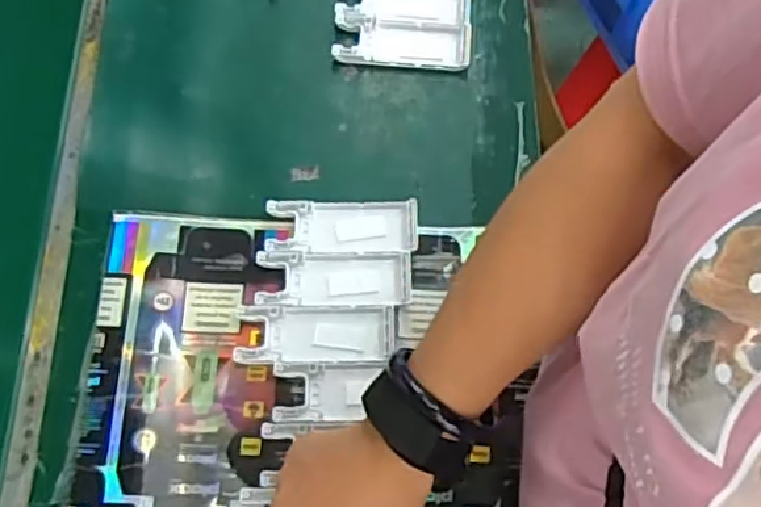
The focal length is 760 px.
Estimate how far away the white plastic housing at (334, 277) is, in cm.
52.2
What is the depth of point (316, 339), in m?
0.505
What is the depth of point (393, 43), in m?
0.590
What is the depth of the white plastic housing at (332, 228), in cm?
53.6
